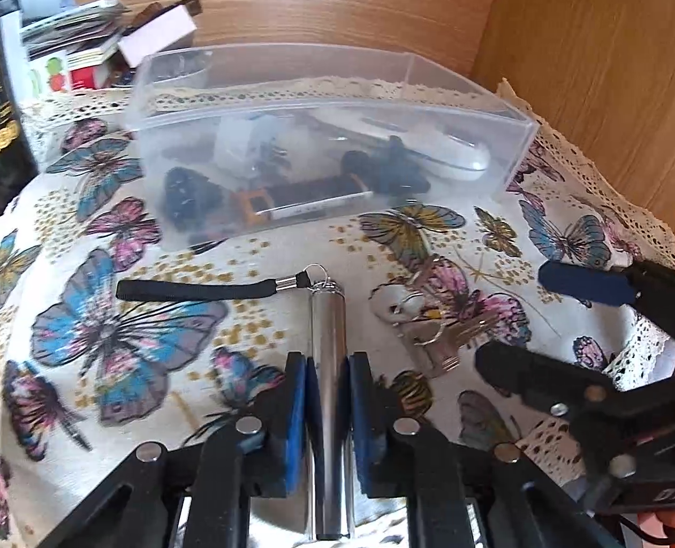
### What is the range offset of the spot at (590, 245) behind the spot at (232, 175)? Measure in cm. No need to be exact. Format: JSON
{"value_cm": 8}

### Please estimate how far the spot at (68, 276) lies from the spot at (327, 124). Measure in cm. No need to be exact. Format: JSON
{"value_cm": 15}

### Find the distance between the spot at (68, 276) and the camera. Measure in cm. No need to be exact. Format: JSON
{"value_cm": 13}

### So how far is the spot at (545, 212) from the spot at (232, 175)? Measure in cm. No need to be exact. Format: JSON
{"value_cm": 26}

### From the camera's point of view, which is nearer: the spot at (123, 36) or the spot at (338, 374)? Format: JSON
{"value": "spot at (338, 374)"}

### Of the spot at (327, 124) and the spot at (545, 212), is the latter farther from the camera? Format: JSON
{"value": true}

